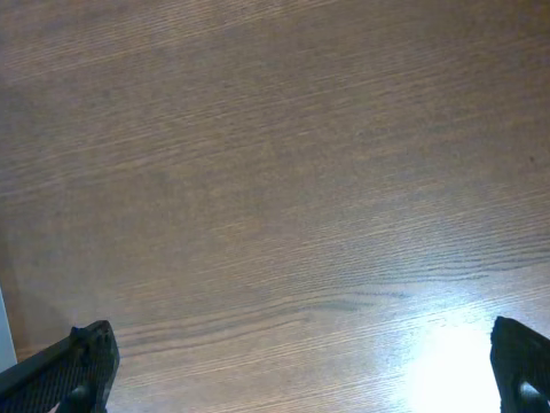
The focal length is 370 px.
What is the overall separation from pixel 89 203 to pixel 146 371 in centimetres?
16.5

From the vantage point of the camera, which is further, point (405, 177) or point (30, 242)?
point (30, 242)

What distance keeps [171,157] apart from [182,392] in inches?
8.69

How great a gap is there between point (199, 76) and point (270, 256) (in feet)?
0.57

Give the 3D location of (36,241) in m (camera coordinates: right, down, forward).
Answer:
(-0.220, 0.032, 0.353)

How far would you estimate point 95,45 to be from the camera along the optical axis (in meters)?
0.34

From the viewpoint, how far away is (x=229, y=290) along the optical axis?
1.137 feet

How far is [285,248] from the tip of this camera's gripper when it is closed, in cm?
24.6

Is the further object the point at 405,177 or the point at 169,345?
the point at 169,345

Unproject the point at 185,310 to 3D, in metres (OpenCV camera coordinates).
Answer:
(-0.083, 0.096, 0.350)

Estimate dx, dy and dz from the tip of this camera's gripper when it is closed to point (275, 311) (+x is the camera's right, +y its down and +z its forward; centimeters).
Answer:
(-0.4, 6.3, 25.1)

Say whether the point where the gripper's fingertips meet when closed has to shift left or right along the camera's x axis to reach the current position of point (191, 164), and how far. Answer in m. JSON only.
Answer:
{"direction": "left", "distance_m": 0.079}

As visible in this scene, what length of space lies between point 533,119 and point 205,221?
0.31m

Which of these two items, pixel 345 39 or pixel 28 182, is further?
pixel 28 182

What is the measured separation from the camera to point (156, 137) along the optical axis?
341mm

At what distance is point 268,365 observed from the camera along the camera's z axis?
13.75 inches

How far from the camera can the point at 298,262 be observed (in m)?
0.34

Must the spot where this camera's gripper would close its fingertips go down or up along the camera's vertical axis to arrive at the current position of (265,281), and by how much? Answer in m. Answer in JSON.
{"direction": "down", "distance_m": 0.035}

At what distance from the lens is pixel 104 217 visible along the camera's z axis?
0.35 m

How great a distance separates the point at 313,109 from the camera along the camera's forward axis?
33.2 cm

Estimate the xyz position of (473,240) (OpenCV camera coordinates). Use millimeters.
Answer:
(183, 31, 331)

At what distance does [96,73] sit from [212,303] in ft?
0.76

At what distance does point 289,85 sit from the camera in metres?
0.33

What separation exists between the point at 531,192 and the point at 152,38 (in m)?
0.37

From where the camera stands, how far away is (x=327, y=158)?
334 mm
